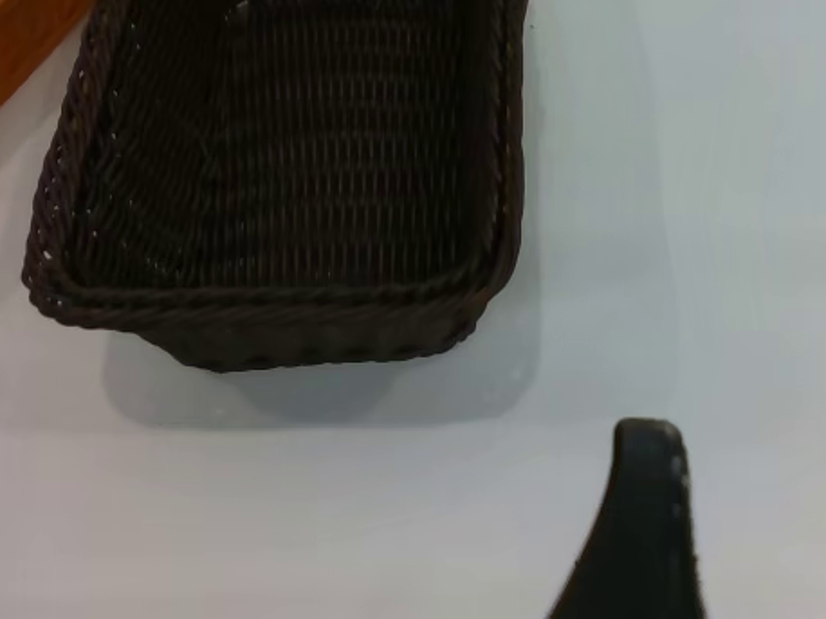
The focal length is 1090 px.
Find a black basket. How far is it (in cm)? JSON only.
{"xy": [287, 98], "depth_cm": 57.8}
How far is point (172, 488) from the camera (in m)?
0.469
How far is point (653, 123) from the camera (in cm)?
57.5
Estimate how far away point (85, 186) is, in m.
0.454
